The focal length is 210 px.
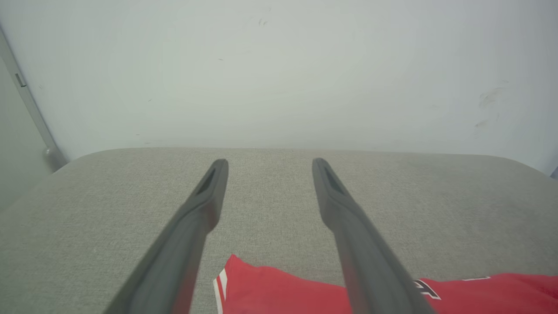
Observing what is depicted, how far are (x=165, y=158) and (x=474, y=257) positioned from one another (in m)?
0.52

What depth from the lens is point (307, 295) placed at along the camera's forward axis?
204 millimetres

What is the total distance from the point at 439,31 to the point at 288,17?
0.41 m

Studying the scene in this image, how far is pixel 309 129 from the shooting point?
2.209ft

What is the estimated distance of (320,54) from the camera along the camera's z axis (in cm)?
56.6

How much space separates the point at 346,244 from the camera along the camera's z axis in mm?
66

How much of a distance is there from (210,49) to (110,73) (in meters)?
0.28

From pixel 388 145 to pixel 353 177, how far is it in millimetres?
410

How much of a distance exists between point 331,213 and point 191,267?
1.95 inches

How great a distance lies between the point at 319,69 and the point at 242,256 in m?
0.51

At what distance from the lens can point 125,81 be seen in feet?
1.91

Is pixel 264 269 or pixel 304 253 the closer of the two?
pixel 264 269

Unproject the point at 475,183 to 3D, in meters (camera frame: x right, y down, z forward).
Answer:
(0.382, 0.068, 0.395)

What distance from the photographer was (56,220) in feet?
0.92

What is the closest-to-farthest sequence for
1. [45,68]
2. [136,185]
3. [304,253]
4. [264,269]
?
[264,269]
[304,253]
[136,185]
[45,68]

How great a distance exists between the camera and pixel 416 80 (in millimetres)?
614

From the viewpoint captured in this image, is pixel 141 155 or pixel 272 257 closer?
pixel 272 257

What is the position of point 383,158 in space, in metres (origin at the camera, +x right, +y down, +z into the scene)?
(0.237, 0.021, 0.472)

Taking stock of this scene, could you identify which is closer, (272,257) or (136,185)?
(272,257)

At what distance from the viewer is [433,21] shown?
1.765 feet

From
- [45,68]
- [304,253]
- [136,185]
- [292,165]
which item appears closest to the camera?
[304,253]

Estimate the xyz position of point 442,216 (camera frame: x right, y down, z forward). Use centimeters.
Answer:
(25.0, 10.2, 31.4)

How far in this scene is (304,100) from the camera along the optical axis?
626 mm
